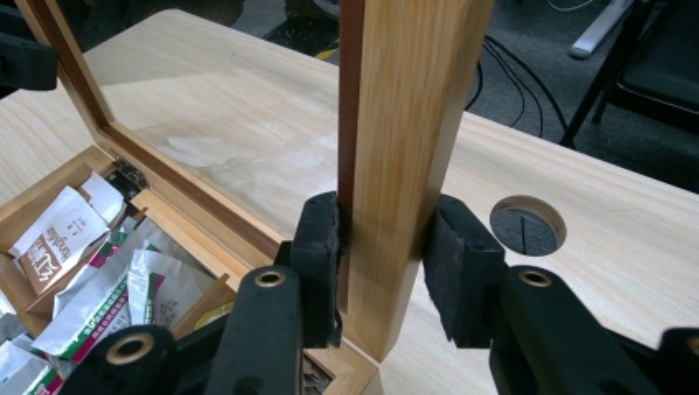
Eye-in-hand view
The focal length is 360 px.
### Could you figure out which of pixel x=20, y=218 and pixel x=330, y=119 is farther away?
The more distant is pixel x=330, y=119.

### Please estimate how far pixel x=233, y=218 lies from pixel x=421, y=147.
Around 12.5 centimeters.

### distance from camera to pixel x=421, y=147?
It's 6.9 centimeters away.

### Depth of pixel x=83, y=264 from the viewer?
About 18.1 centimeters.

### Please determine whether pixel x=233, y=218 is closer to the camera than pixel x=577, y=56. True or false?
true

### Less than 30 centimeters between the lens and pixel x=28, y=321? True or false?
true

